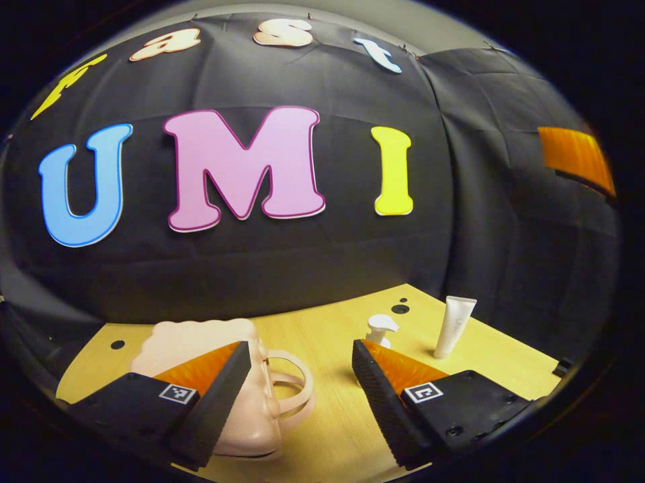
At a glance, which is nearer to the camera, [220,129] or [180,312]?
[220,129]

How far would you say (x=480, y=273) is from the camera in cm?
71.1

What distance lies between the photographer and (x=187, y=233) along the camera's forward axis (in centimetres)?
41.0

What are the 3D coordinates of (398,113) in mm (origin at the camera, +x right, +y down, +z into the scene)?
(264, -490, 576)

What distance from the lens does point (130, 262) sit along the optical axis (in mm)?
367

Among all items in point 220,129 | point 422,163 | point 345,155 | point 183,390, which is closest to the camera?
point 183,390

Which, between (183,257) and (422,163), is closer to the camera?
(183,257)

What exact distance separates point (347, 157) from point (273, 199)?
0.228 meters

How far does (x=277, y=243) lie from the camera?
50.9 centimetres

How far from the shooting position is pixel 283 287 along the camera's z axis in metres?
0.566

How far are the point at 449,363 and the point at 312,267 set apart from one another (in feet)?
1.468

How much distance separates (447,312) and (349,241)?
0.335 meters

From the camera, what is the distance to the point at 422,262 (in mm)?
752

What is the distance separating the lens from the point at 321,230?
54.4 cm

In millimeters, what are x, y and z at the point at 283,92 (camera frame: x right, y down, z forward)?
(-86, -428, 414)

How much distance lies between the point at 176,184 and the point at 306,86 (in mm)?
434

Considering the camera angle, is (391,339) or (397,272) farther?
(397,272)

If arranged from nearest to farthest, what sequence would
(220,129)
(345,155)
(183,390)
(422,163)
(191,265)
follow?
1. (183,390)
2. (220,129)
3. (191,265)
4. (345,155)
5. (422,163)

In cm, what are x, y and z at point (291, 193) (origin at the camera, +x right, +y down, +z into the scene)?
(-6.8, -12.4, 48.1)

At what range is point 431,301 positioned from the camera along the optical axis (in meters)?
0.621

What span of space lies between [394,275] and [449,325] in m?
0.389

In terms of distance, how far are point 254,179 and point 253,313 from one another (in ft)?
1.351

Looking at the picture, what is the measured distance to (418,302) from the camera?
63.1 centimetres
